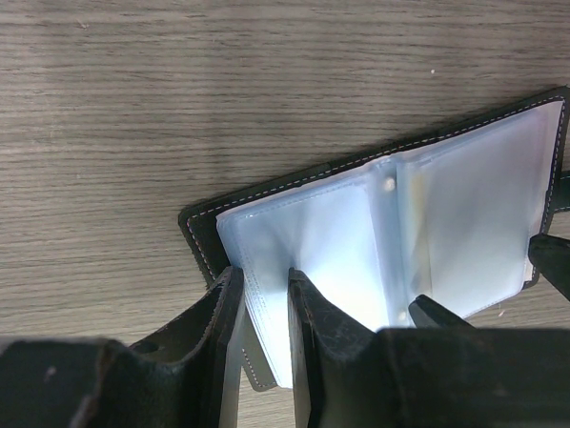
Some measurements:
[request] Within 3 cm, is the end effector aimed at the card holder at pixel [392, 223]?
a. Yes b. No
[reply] b
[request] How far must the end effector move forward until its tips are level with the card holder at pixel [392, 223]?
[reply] 1.6 cm.
